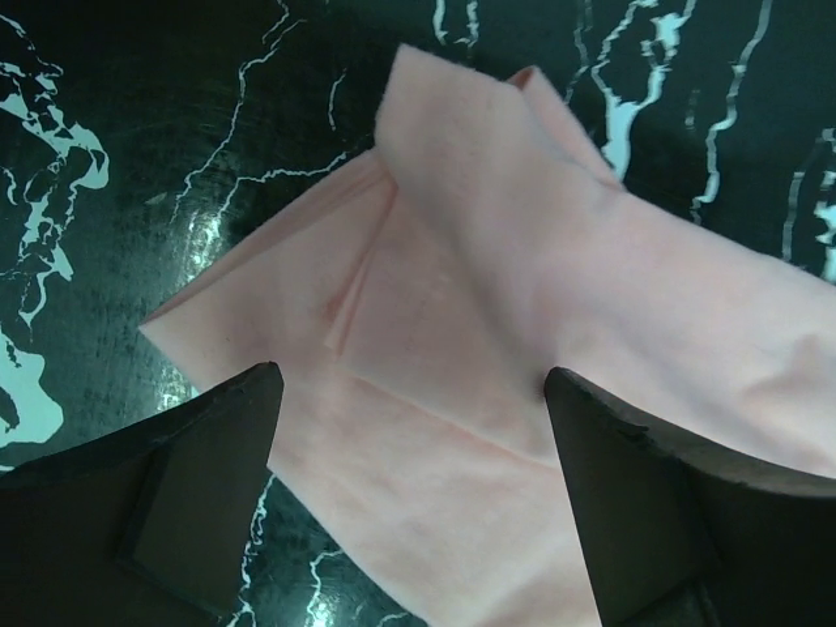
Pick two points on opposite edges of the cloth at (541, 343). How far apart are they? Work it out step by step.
Actual size ≈ 15.8 cm
Edges: (346, 552), (664, 213)
Apparent size = √((664 - 346)² + (552 - 213)²) = 465 px
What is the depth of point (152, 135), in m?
0.143
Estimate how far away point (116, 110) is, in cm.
14.1
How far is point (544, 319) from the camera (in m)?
0.161
